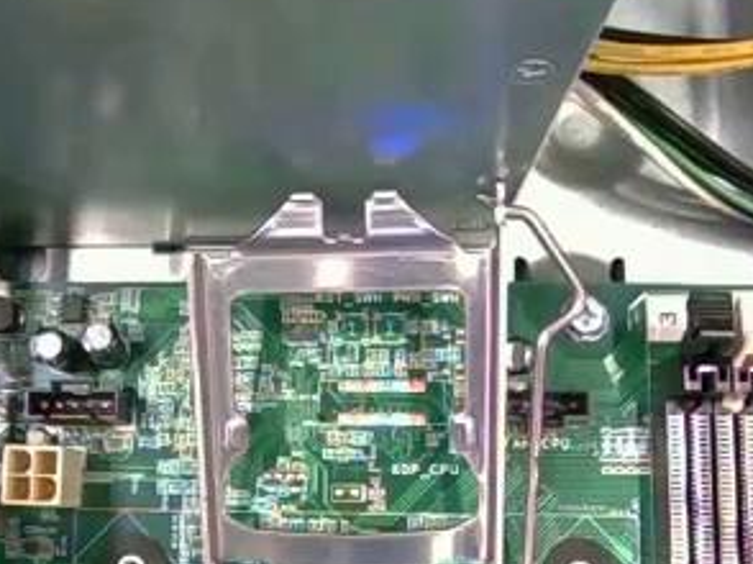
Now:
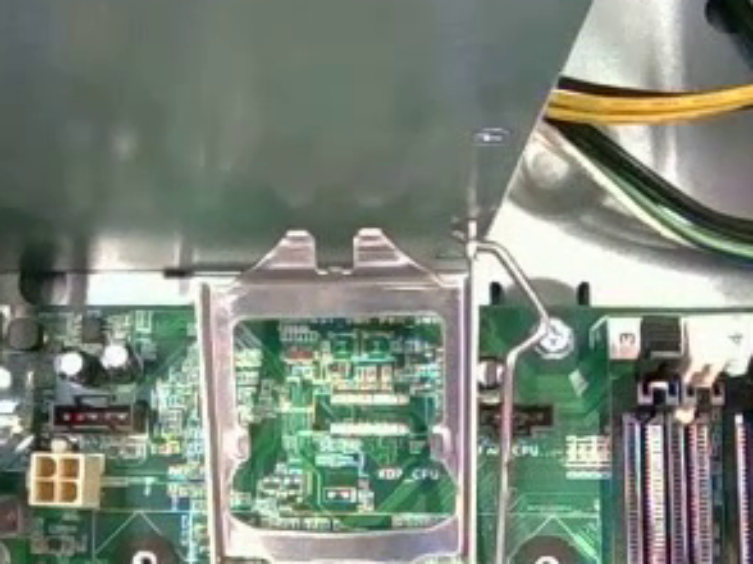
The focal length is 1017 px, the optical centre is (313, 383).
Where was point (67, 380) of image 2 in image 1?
[45, 365]
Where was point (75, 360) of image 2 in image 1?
[53, 342]
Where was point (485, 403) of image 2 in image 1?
[512, 389]
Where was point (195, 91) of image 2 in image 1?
[184, 8]
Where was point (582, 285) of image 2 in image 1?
[616, 261]
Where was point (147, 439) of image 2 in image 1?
[134, 431]
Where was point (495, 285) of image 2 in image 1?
[520, 261]
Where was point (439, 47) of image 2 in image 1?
out of view
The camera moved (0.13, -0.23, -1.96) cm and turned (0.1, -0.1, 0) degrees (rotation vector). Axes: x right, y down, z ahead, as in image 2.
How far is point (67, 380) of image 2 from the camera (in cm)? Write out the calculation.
In image 1: (45, 365)
Lens distortion: small
With the camera's turn undone = (45, 365) rotated by (-0.1, 0.1, 0) degrees = (47, 367)
Parallax in x = 47 - 67 = -20 px
Pixels from centre = 47 - 313 = -266 px
Depth = (focal length * move right - pixels from centre * move ahead) / parallax = (1017 * 0.13 - (-266) * (-1.96)) / (-20) = (132.21 - 521.36) / (-20) = -389.15 / (-20) = 19.5 cm
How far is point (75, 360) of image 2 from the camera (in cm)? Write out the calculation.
In image 1: (53, 342)
Lens distortion: small
With the camera's turn undone = (53, 342) rotated by (-0.1, 0.1, 0) degrees = (55, 344)
Parallax in x = 55 - 75 = -20 px
Pixels from centre = 55 - 313 = -258 px
Depth = (focal length * move right - pixels from centre * move ahead) / parallax = (1017 * 0.13 - (-258) * (-1.96)) / (-20) = (132.21 - 505.68) / (-20) = -373.47 / (-20) = 18.7 cm
